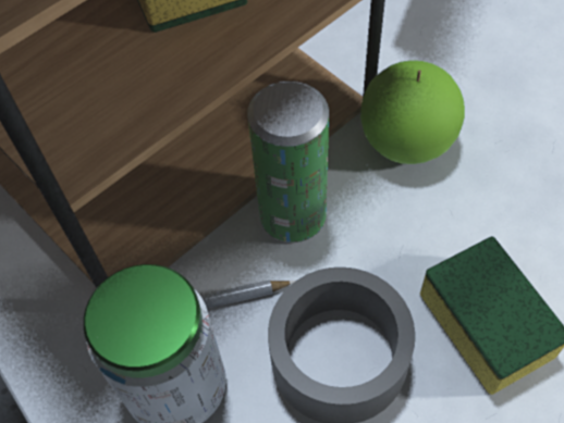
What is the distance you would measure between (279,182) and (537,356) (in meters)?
0.209

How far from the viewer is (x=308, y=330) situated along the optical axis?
1.816 feet

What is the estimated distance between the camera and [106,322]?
42.8cm

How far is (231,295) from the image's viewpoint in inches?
22.02

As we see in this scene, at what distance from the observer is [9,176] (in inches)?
24.67

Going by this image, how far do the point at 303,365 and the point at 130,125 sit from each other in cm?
20.7

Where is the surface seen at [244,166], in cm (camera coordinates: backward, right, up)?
(-62.3, -3.1, 3.6)

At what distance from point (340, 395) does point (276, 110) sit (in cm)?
18.8

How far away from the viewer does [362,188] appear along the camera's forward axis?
617 mm

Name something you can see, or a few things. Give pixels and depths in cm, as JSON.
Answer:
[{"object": "jar", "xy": [156, 347], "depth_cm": 41.9}, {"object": "sponge", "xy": [493, 314], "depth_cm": 51.2}, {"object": "can", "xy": [290, 159], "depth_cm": 49.4}]

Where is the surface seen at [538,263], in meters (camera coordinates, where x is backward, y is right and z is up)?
(-0.575, 0.197, -0.040)

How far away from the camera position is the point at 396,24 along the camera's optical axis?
71.2 cm

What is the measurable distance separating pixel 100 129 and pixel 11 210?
0.180 m

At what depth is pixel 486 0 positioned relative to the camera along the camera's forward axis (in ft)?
2.376

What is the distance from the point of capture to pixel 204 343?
43.9 cm
